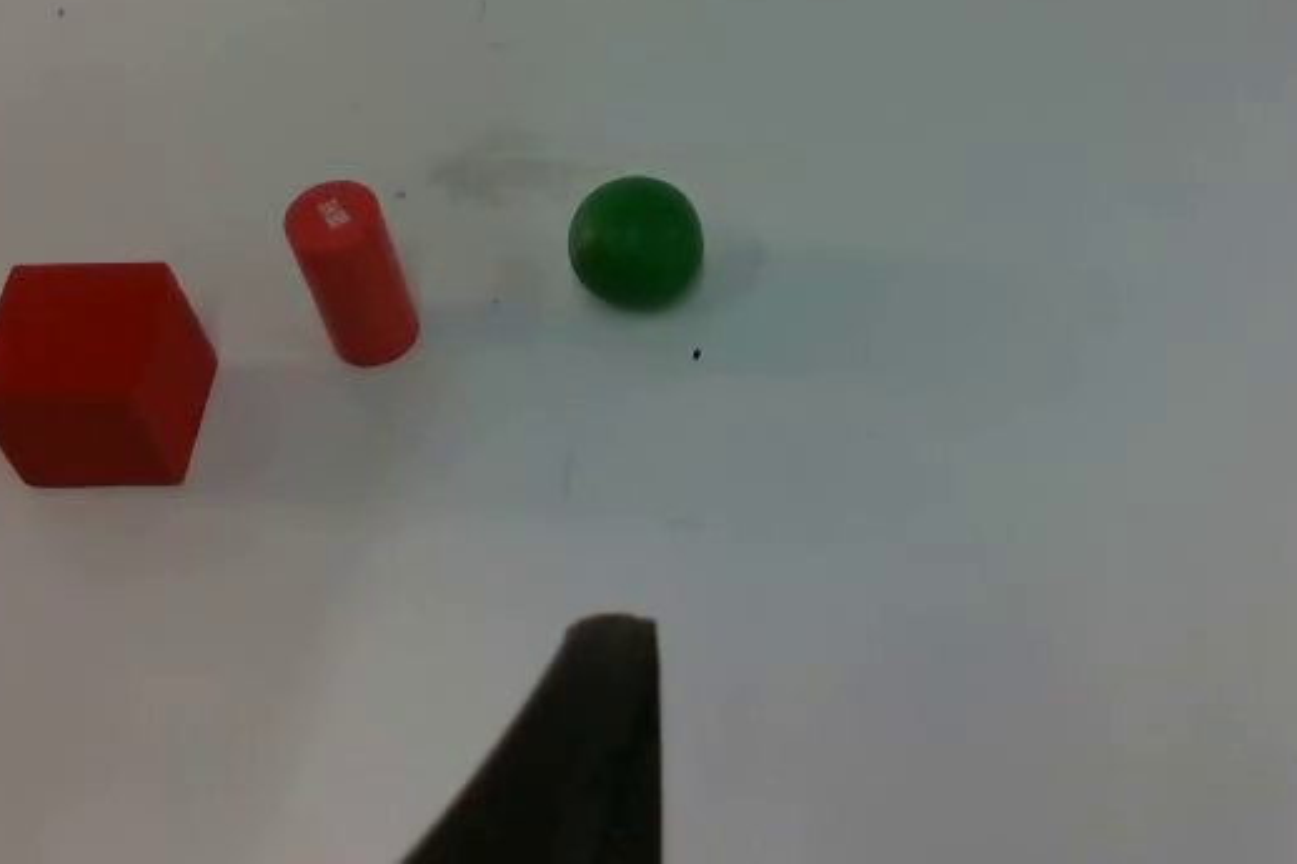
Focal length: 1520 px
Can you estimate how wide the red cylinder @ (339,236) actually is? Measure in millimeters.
The red cylinder @ (339,236): about 27 mm.
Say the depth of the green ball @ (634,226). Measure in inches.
Maybe 19.3 in.
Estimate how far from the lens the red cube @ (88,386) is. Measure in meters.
Estimated at 0.438 m.
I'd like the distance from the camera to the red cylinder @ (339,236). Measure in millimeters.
Estimated at 461 mm.
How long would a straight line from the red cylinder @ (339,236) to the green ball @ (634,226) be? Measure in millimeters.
Around 92 mm.
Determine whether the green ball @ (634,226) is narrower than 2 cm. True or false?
false
